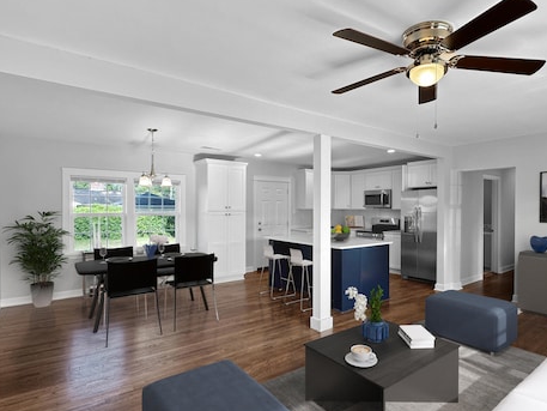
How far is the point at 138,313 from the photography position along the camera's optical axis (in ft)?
15.6

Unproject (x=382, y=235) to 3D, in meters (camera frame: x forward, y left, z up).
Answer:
(7.14, -2.44, -0.67)

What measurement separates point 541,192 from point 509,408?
4.16 meters

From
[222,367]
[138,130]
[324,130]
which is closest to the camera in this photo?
[222,367]

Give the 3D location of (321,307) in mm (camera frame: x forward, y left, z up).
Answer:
(3813, -576, -1185)

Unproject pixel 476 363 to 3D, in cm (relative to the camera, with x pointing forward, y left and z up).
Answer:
(274, -182, -141)

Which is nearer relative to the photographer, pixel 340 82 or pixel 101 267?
pixel 340 82

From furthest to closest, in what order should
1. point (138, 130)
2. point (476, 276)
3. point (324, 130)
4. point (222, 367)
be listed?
point (476, 276) > point (138, 130) > point (324, 130) > point (222, 367)

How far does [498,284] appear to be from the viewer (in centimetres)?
569

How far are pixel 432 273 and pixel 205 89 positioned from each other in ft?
16.6

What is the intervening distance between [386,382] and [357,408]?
594mm

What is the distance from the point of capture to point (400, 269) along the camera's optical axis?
6.71m

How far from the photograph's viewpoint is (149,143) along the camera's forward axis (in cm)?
592

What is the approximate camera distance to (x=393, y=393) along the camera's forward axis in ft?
6.11

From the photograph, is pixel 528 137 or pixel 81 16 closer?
pixel 81 16

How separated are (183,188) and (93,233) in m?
1.67

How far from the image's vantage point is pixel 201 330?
3948mm

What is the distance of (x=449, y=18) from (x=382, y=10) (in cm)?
40

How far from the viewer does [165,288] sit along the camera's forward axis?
597 centimetres

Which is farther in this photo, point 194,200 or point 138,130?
point 194,200

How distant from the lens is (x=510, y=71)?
1.79 metres

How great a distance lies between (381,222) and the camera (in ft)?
25.2

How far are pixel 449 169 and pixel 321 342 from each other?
4364 millimetres
